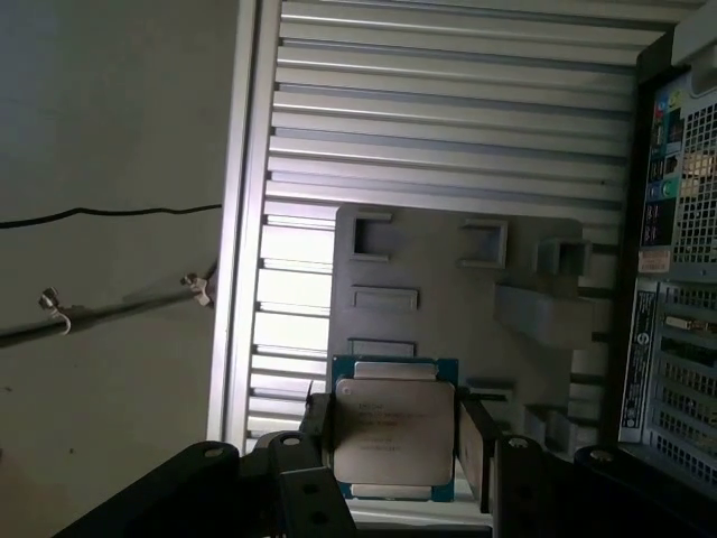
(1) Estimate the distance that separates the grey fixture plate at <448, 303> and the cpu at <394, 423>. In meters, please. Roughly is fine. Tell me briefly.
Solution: Around 0.25 metres.
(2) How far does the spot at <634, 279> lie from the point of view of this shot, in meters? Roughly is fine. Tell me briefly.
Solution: Somewhere near 0.38 metres.
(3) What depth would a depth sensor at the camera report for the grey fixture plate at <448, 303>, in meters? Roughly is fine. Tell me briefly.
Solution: The camera is 0.39 metres from the grey fixture plate at <448, 303>.
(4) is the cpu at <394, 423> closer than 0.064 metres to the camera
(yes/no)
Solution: No
